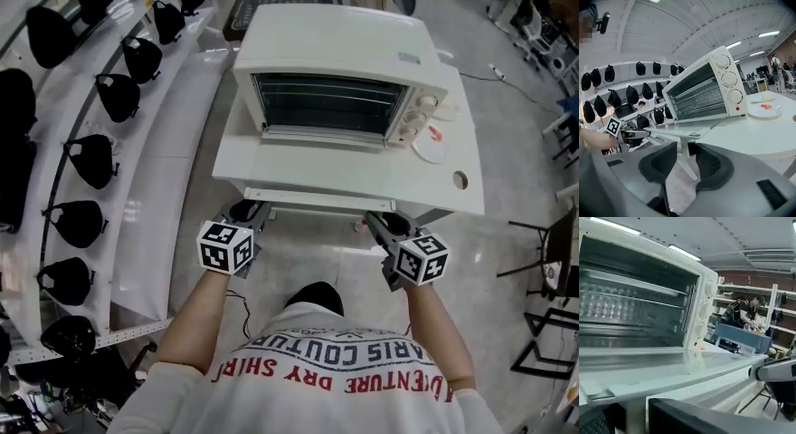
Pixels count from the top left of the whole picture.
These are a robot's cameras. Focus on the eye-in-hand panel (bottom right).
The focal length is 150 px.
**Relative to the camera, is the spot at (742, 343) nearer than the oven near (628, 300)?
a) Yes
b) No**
b) No

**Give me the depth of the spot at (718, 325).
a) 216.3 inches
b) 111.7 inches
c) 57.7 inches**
b) 111.7 inches

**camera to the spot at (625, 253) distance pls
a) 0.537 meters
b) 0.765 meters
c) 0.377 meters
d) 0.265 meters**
d) 0.265 meters

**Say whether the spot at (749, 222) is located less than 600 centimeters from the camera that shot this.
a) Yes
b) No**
a) Yes

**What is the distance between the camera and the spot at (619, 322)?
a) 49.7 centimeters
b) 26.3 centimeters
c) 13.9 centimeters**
a) 49.7 centimeters

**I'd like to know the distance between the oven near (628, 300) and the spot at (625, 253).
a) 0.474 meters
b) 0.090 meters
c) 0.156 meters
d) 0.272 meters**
d) 0.272 meters

